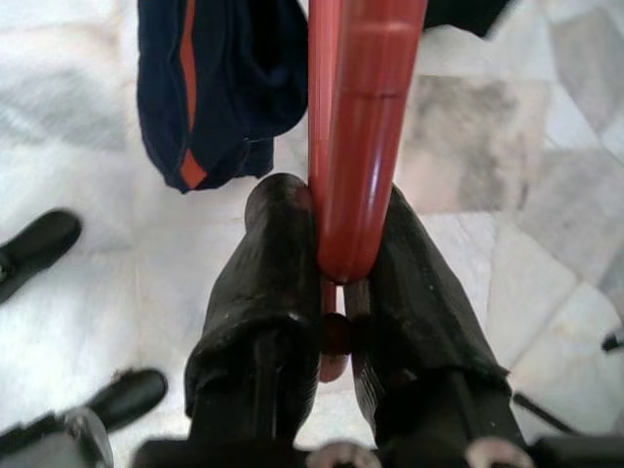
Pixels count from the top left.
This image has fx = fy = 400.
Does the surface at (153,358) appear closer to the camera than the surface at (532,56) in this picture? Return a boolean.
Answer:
True
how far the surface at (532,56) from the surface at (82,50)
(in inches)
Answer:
37 inches.
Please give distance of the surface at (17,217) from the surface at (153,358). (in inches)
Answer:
12 inches.
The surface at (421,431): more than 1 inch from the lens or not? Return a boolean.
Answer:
True
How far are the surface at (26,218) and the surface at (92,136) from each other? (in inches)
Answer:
7 inches.
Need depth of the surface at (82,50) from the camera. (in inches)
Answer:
27 inches.
